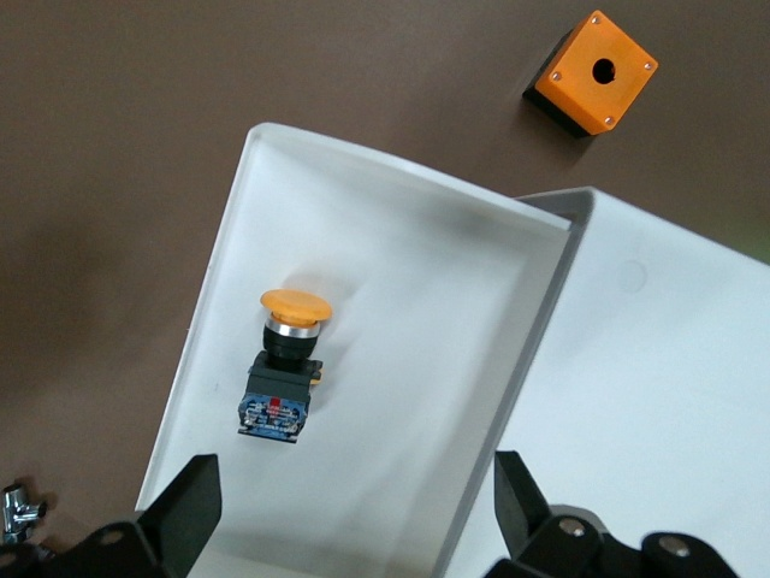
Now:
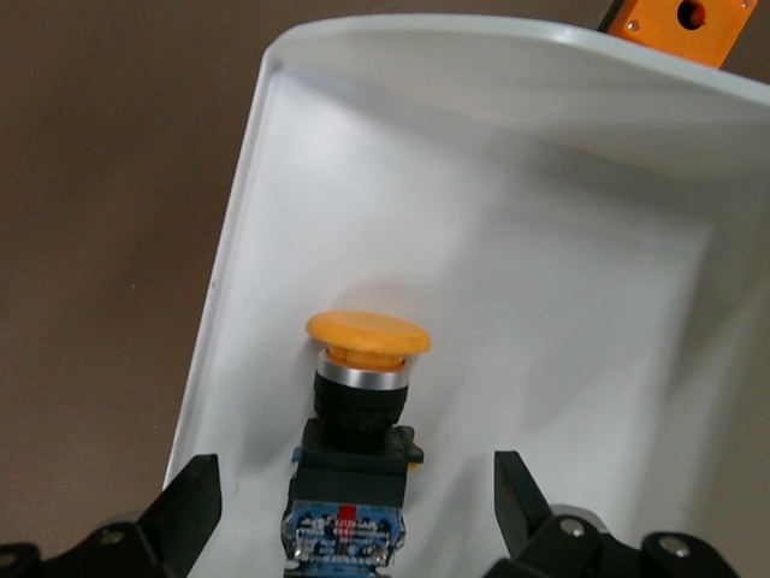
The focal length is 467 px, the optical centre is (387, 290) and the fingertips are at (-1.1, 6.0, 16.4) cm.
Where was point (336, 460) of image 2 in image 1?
[272, 374]
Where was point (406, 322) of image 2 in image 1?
[321, 299]
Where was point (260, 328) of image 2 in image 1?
[237, 294]
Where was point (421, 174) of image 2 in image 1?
[345, 210]
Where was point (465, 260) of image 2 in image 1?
[367, 265]
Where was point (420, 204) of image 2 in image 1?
[342, 229]
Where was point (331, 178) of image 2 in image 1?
[288, 209]
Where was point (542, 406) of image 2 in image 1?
[406, 357]
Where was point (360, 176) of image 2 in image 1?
[306, 209]
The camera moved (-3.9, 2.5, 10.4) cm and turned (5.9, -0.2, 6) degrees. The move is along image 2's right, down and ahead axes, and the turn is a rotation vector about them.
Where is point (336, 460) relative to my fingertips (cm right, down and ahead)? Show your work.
In image 1: (272, 374)
Lens distortion: small
Without the rotation = (272, 374) rotated by (-5.9, 0.2, -6) degrees = (283, 437)
Shift in x = 283 - 336 = -53 px
Pixels from centre = 283 - 387 = -104 px
Depth = (focal length * move right - pixels from centre * move ahead) / shift = (467 * (-3.9) - (-104) * 10.4) / (-53) = (-1821.3 - (-1081.6)) / (-53) = -739.7 / (-53) = 14.0 cm
Right of the camera = (x - centre x) * depth / focal length = (336 - 387) * 14.0 / 467 = -1.5 cm
Down from the camera = (y - centre y) * depth / focal length = (460 - 290) * 14.0 / 467 = 5.1 cm
From the fingertips = (right, down, depth) - fingertips = (-1.5, 5.1, 14.0) - (-1.1, 6.0, 16.4) = (-0.4, -0.9, -2.4) cm
Between the fingers? maybe
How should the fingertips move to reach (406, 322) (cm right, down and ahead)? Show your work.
In image 1: (321, 299)
Lens distortion: small
Without the rotation = (321, 299) rotated by (-5.9, 0.2, -6) degrees = (326, 354)
Shift in x = 326 - 406 = -80 px
Pixels from centre = 326 - 387 = -61 px
Depth = (focal length * move right - pixels from centre * move ahead) / shift = (467 * (-3.9) - (-61) * 10.4) / (-80) = (-1821.3 - (-634.4)) / (-80) = -1186.9 / (-80) = 14.8 cm
Right of the camera = (x - centre x) * depth / focal length = (406 - 387) * 14.8 / 467 = 0.6 cm
Down from the camera = (y - centre y) * depth / focal length = (322 - 290) * 14.8 / 467 = 1.0 cm
From the fingertips = (right, down, depth) - fingertips = (0.6, 1.0, 14.8) - (-1.1, 6.0, 16.4) = (1.7, -5.0, -1.6) cm
Between the fingers? no
